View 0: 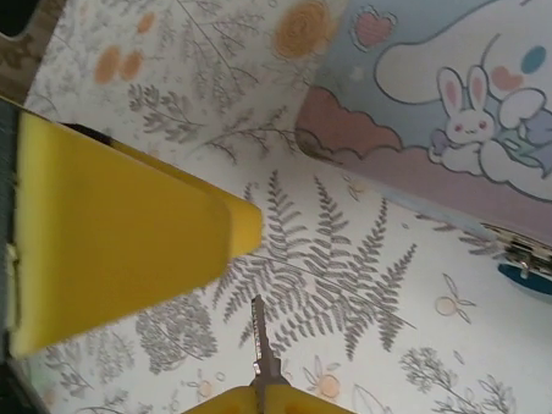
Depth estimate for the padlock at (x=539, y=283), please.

About 16 cm

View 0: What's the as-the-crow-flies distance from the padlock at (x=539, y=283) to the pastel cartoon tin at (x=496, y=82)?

About 7 cm

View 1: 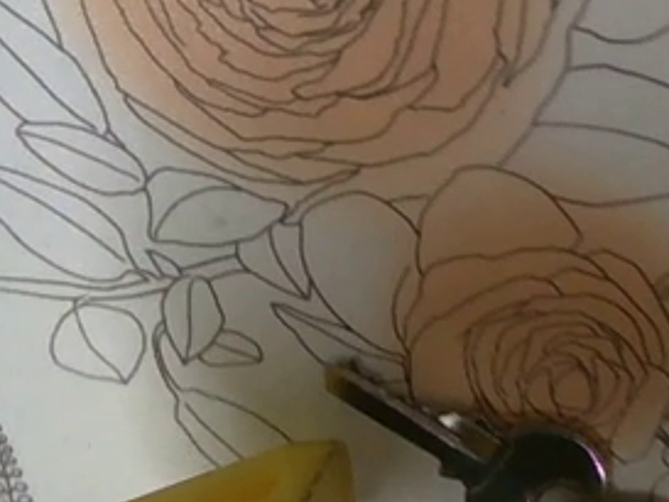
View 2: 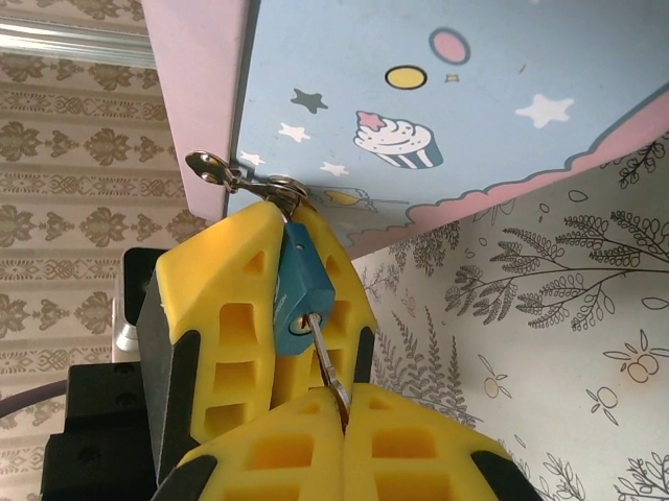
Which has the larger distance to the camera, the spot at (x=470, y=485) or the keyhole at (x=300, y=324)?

The keyhole at (x=300, y=324)

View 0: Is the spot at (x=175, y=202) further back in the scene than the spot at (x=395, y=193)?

No

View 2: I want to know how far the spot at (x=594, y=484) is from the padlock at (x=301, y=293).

About 10 cm

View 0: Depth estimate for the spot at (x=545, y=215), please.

About 12 cm

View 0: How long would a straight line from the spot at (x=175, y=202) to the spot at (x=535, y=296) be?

About 16 cm

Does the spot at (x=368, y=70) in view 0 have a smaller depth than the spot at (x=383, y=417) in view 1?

No

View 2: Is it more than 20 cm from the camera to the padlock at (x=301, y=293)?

No

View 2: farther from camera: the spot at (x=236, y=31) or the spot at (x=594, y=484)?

The spot at (x=594, y=484)

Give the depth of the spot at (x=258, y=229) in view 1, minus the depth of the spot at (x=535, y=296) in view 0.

-10 cm

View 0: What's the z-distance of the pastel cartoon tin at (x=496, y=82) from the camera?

About 14 cm

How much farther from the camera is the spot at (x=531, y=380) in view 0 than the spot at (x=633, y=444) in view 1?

9 cm

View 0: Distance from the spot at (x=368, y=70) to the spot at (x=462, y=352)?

About 12 cm

